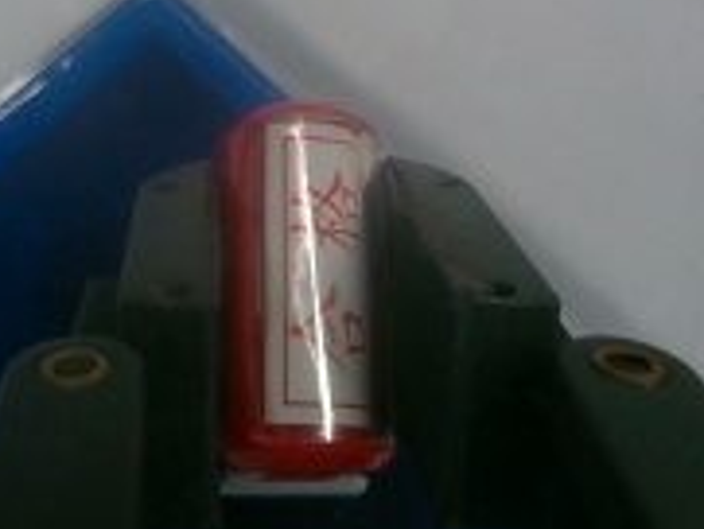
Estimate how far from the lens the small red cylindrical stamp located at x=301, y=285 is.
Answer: 9.1 cm
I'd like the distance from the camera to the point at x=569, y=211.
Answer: 17.9 cm
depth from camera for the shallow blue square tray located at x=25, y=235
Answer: 13.4 cm
